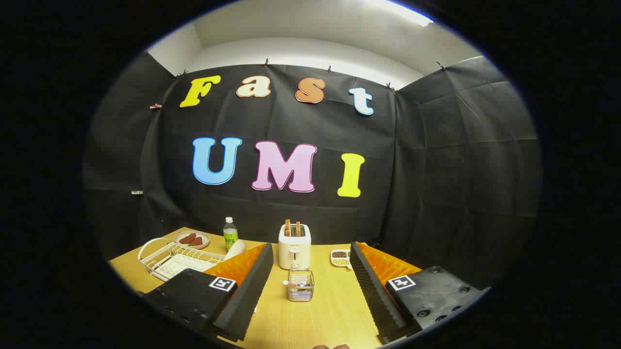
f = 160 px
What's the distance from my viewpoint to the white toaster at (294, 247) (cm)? 51.0cm.
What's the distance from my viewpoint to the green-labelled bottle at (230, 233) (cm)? 54.4cm.
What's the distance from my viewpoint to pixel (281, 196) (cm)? 85.8cm.
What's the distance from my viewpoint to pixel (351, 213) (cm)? 96.2cm.
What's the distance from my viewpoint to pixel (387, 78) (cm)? 114.3cm.
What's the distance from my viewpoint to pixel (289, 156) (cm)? 87.7cm.
